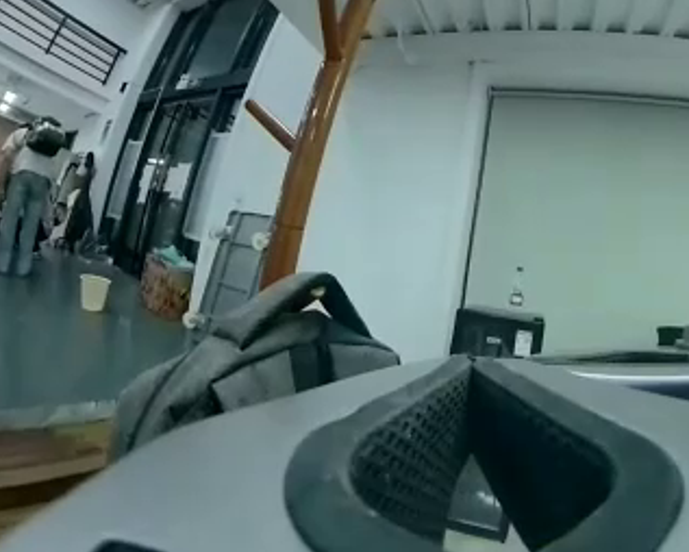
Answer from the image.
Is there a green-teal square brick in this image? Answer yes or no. No.
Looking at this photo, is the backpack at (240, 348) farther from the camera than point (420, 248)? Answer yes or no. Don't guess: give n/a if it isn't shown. No.
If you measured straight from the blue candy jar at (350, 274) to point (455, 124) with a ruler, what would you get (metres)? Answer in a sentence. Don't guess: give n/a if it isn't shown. n/a
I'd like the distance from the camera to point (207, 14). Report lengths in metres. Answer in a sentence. Point (207, 14) sits about 4.32 meters away.
